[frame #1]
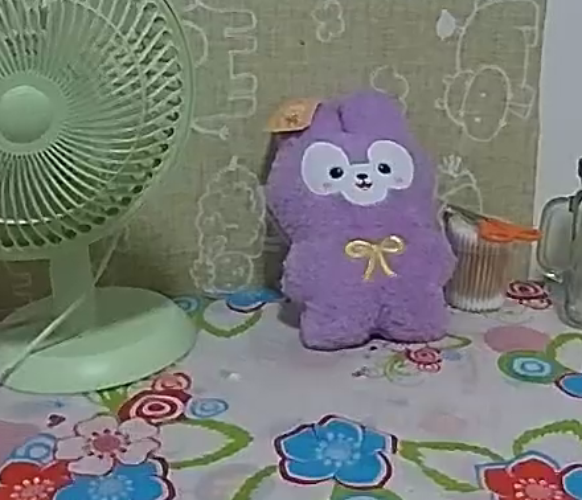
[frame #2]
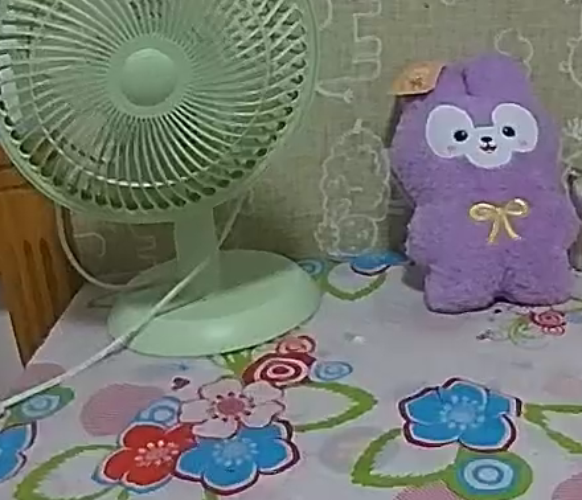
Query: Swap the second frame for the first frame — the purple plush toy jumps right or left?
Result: Left
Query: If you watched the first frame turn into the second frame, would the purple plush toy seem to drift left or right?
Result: Right
